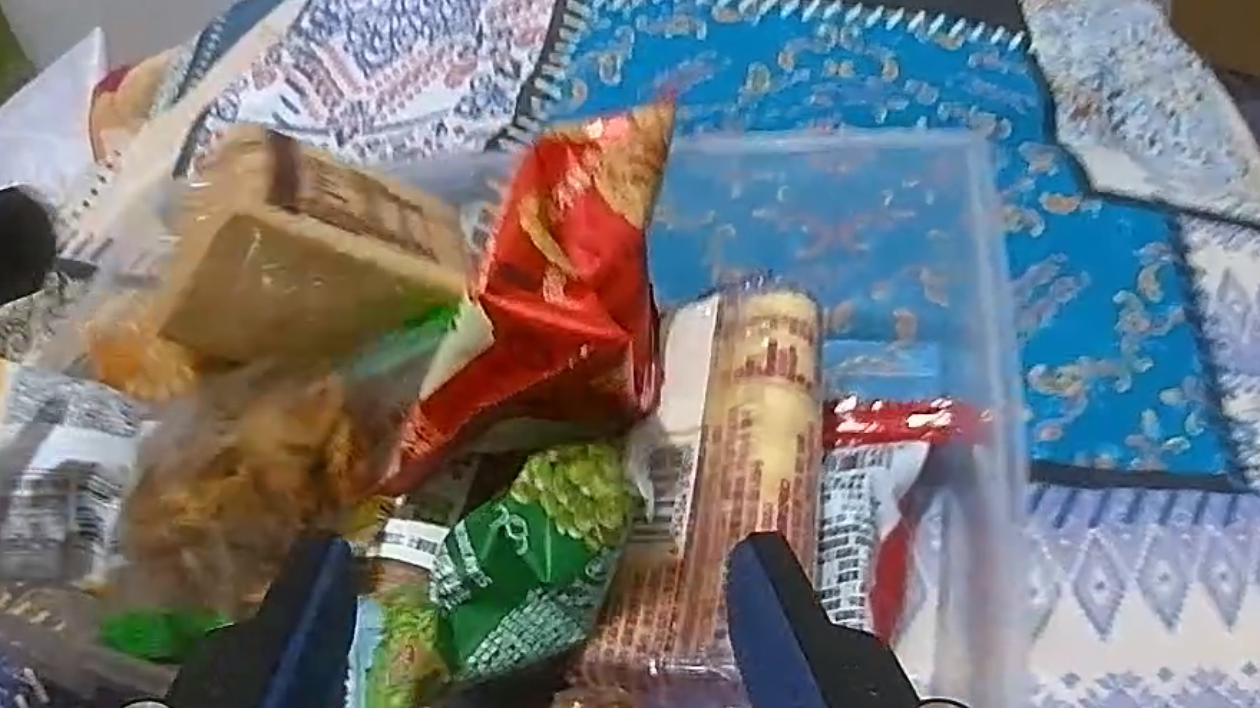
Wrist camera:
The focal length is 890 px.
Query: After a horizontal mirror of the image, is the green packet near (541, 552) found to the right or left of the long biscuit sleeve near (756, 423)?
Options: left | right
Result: right
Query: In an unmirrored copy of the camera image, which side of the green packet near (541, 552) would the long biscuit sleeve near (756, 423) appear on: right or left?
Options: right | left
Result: right
